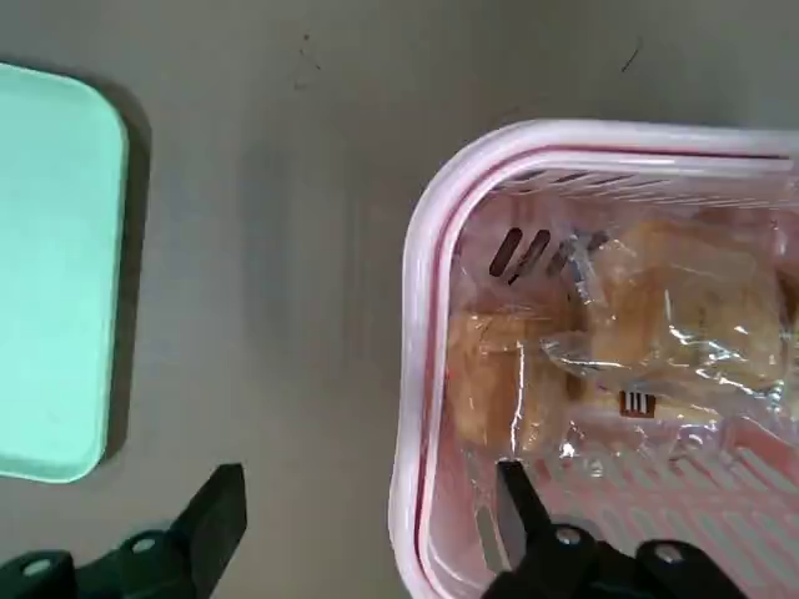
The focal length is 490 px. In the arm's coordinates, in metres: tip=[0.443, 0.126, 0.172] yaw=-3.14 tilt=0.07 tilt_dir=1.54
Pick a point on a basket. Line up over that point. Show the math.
Basket: pixel (730, 504)
Spot straight below the gripper: (389, 336)
Offset right in the picture ≈ 0.191 m
Offset up in the picture ≈ -0.080 m
Picture right, in the arm's axes = (cos(yaw), sin(yaw)) = (cos(-3.14), sin(-3.14)) = (-1.000, -0.002)
Picture up, in the arm's axes = (-sin(yaw), cos(yaw)) = (0.002, -1.000)
Move = offset right · picture right + offset up · picture up = 0.191 · (-1.000, -0.002) + (-0.080) · (0.002, -1.000) = (-0.191, 0.080) m
Target = tip + move = (0.443, 0.126) + (-0.191, 0.080) = (0.252, 0.206) m
Length of the move = √((-0.191)² + 0.080²) = 0.207 m
Lined up already (within 0.02 m)? 0.207 ≥ 0.02, so no
